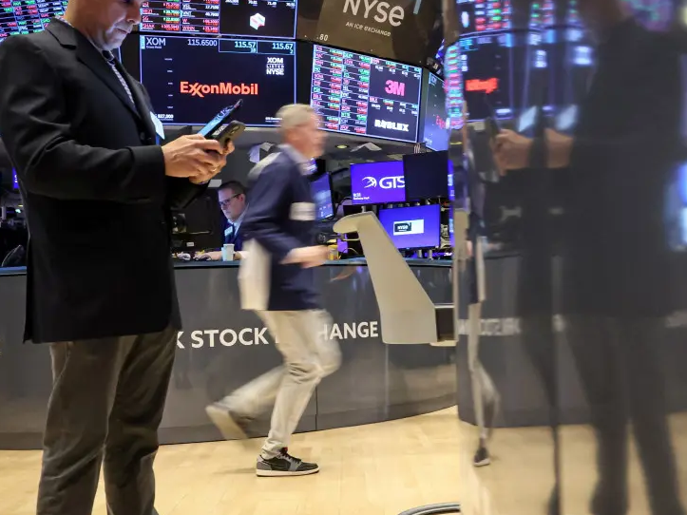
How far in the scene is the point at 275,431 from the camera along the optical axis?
12.3 ft

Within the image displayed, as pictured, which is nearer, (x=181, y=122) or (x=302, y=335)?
(x=302, y=335)

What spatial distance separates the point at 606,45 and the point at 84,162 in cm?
123

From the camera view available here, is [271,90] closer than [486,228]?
No

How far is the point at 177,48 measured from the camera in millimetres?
6096

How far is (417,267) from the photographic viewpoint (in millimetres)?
5324

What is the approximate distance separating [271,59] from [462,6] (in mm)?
5441

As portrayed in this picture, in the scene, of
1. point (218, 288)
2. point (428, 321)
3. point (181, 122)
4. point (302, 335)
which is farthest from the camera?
point (181, 122)

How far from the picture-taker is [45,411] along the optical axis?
188 inches

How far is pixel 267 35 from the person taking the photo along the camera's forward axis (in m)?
6.23

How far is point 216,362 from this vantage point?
465cm

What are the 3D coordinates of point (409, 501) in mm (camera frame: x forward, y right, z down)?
(3115, 248, 922)

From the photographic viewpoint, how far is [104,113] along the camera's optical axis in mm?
1881

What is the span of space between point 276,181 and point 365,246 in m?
1.16

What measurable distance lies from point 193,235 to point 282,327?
8.29 feet

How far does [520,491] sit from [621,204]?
1.12ft

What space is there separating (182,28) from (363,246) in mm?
4064

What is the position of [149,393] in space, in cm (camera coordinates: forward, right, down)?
(200, -46, 32)

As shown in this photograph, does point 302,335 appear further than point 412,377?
No

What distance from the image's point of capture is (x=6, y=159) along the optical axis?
7220 mm

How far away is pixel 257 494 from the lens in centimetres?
334

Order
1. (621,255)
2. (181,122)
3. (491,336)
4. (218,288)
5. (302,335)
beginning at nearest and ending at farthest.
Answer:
(621,255), (491,336), (302,335), (218,288), (181,122)

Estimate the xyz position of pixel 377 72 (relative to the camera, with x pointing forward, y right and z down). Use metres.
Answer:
(6.73, 0.28, -1.46)
